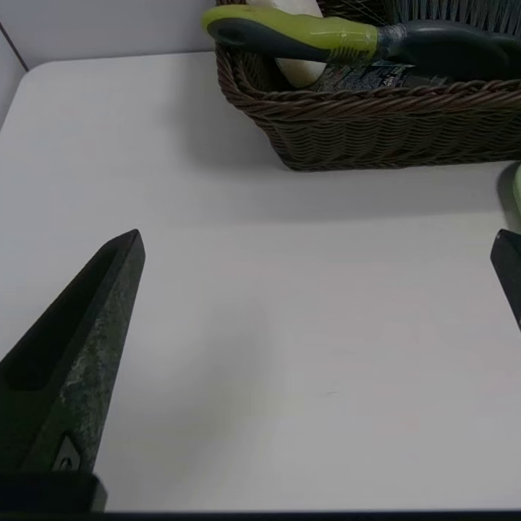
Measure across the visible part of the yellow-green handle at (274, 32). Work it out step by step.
Physical size ≈ 11.9 cm
Opposite edges: (202, 21), (377, 48)
Size in pixels = sqrt((377 - 202)^2 + (48 - 21)^2) = 177 px
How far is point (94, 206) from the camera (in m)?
0.372
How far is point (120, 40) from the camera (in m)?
0.450
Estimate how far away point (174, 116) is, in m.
0.417
